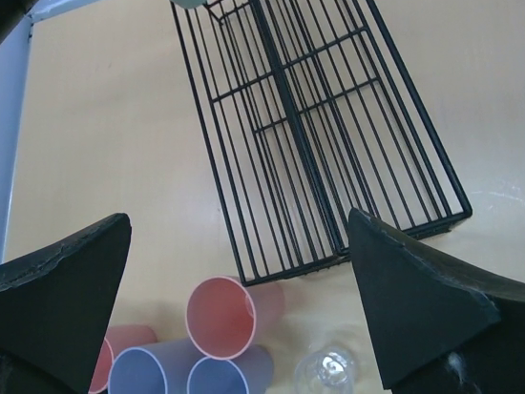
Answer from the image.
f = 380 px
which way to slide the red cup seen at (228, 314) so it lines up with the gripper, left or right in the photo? right
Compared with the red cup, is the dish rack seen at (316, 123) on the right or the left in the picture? right
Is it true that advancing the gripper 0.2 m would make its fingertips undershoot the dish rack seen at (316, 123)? yes
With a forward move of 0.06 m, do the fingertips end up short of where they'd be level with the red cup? yes
